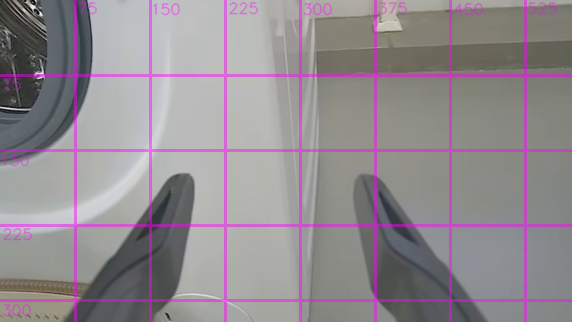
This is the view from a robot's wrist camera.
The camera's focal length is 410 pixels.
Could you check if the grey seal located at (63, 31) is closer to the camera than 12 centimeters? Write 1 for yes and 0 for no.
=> 0
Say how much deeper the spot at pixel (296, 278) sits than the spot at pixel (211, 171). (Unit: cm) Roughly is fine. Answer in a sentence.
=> Relative to the spot at pixel (211, 171), the spot at pixel (296, 278) is further back by 8 centimeters.
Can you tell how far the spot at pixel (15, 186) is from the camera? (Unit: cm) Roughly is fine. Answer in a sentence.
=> Measured from the camera, the spot at pixel (15, 186) is 37 centimeters away.
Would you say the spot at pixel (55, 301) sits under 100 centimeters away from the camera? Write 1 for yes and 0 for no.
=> 1
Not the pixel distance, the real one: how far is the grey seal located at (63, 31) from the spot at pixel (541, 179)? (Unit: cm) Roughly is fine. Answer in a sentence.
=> The 3D distance between the grey seal located at (63, 31) and the spot at pixel (541, 179) comes to 71 centimeters.
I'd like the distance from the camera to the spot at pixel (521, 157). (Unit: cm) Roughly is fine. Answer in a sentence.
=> The spot at pixel (521, 157) appears at a camera distance of 73 centimeters.
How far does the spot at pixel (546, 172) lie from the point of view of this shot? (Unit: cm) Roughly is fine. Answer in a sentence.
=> Along the camera's viewing axis, the spot at pixel (546, 172) is 70 centimeters out.
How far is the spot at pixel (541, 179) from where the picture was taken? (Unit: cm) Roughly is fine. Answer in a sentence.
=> The spot at pixel (541, 179) sits 68 centimeters from the camera.
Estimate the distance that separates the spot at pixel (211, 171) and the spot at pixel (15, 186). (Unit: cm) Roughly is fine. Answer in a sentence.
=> Between the spot at pixel (211, 171) and the spot at pixel (15, 186), the distance is 21 centimeters.
